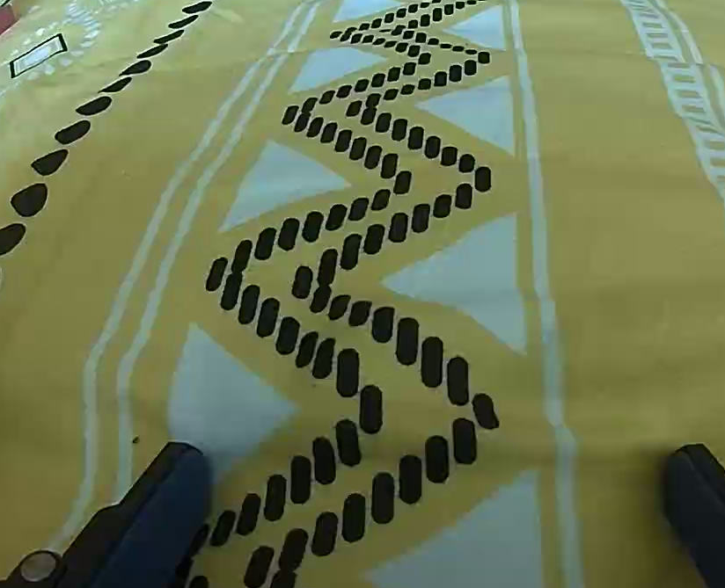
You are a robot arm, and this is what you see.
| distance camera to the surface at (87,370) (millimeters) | 120 |
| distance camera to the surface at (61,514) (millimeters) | 97 |
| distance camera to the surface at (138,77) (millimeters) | 212 |
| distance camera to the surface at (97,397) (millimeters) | 114 |
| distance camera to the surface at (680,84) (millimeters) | 168 |
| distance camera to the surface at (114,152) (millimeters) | 176 |
